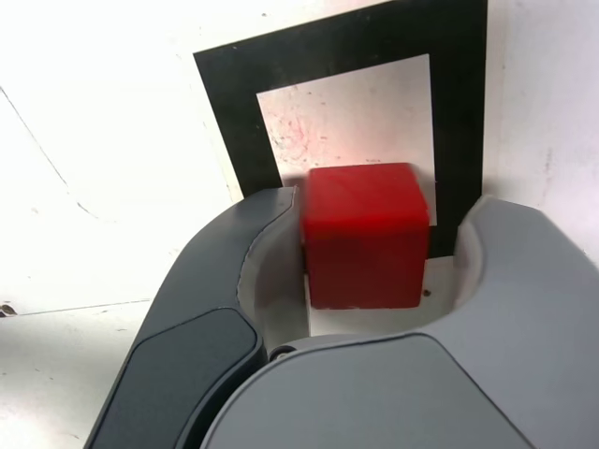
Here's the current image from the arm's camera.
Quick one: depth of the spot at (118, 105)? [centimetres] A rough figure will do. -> Approximately 14 centimetres
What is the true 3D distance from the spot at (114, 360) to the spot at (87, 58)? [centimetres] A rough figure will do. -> Approximately 18 centimetres
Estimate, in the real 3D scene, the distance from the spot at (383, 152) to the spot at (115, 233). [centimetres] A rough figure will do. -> Approximately 13 centimetres
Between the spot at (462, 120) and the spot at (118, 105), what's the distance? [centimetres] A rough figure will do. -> Approximately 13 centimetres
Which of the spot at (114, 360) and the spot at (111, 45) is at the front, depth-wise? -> The spot at (111, 45)
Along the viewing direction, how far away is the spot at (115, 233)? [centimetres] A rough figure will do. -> Approximately 18 centimetres
